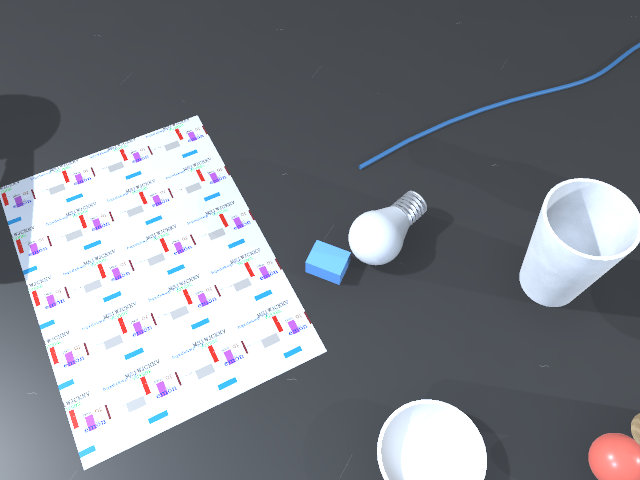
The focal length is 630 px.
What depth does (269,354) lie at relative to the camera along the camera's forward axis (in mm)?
527

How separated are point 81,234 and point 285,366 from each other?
0.767ft

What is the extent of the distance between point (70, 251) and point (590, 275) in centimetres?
45.0

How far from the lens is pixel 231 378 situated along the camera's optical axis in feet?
1.69

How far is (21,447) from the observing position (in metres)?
0.49

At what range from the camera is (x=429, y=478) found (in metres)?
0.47

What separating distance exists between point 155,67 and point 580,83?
0.47m

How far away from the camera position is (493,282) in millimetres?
563

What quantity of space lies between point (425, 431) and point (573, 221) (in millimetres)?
216

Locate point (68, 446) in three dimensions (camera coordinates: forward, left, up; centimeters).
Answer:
(48.8, 19.6, -16.1)

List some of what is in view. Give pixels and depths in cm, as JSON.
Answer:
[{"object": "bulb", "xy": [385, 229], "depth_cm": 53.6}]

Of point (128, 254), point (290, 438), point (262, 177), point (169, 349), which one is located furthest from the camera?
point (262, 177)

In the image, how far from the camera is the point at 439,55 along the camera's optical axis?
712 mm

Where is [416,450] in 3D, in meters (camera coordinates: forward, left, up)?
(0.483, -0.075, -0.163)

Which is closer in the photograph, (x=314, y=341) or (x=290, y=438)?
(x=290, y=438)

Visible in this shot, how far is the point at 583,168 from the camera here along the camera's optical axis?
2.066 feet

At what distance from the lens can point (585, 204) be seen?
1.677ft

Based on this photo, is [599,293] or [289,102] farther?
[289,102]
